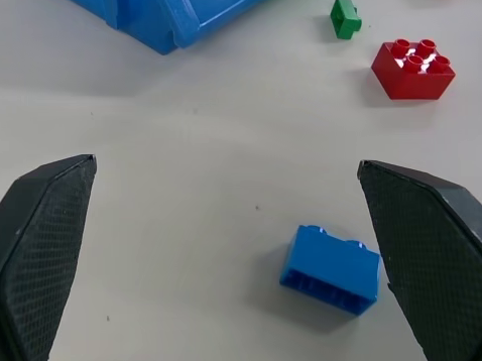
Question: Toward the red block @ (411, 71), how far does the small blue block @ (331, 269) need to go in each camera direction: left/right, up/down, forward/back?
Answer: 7.0 centimetres right, then 8.5 centimetres up, then 7.6 centimetres forward

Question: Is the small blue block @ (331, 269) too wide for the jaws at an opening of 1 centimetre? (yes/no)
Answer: yes

